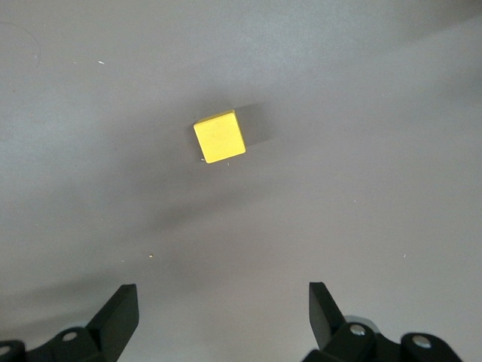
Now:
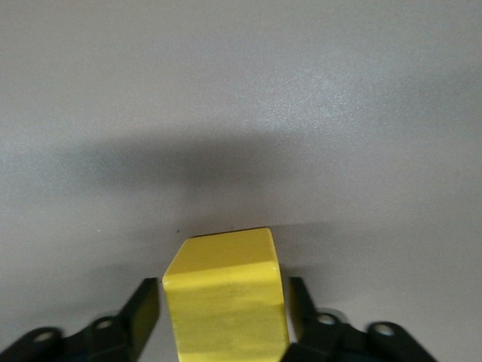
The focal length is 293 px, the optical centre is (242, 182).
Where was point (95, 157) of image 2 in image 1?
[153, 88]
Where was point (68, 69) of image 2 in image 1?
[133, 48]
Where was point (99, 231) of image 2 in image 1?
[160, 122]
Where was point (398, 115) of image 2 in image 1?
[284, 46]
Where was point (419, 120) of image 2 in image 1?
[294, 46]
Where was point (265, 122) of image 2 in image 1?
[226, 59]
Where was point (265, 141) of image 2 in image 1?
[227, 67]
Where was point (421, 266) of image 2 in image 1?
[307, 115]
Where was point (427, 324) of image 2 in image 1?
[314, 142]
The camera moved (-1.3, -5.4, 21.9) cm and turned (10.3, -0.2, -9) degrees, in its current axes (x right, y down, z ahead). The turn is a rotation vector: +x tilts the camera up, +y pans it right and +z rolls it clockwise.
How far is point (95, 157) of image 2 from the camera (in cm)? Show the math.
Same point in image 1: (153, 88)
Lens distortion: small
Without the rotation = (153, 88) rotated by (-10.3, 0.2, 9) degrees = (169, 131)
Disparity in x = 169 - 95 = 74 px
Pixels from centre = 169 - 242 = -73 px
Depth = (focal length × move right - pixels from centre × move ahead) / disparity = (293 × (-1.3) - (-73) × 21.9) / 74 = (-380.9 - (-1598.7)) / 74 = 1217.8 / 74 = 16.5 cm
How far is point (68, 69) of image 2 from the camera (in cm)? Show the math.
Same point in image 1: (133, 48)
Lens distortion: small
Without the rotation = (133, 48) rotated by (-10.3, 0.2, 9) degrees = (158, 93)
Disparity in x = 158 - 68 = 90 px
Pixels from centre = 158 - 242 = -84 px
Depth = (focal length × move right - pixels from centre × move ahead) / disparity = (293 × (-1.3) - (-84) × 21.9) / 90 = (-380.9 - (-1839.6)) / 90 = 1458.7 / 90 = 16.2 cm
